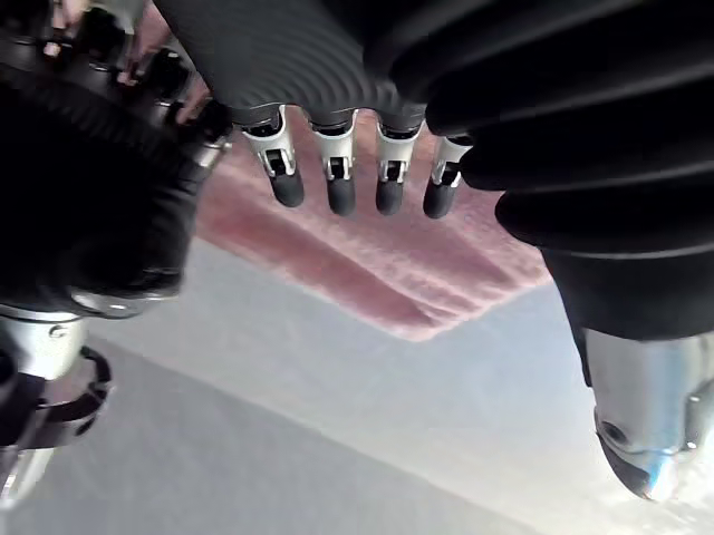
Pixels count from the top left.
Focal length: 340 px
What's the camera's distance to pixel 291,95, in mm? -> Approx. 76 millimeters.
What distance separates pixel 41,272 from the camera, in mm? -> Approx. 106 millimeters.
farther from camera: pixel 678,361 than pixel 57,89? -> No.
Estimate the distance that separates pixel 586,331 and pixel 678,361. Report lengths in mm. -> Approx. 16 millimeters.
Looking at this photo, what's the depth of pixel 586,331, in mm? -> Approx. 73 millimeters.
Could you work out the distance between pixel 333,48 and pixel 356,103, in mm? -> Approx. 15 millimeters.
